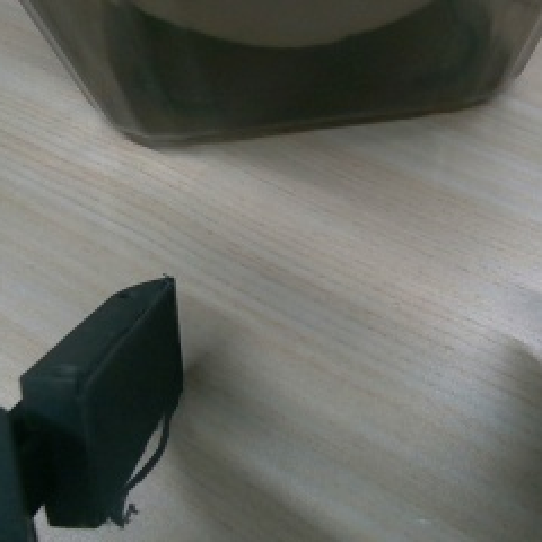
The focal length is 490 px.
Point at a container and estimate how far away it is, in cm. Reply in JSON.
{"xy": [195, 68], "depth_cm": 11.1}
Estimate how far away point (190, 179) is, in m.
0.13
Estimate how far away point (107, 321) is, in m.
0.07
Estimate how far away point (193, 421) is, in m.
0.10
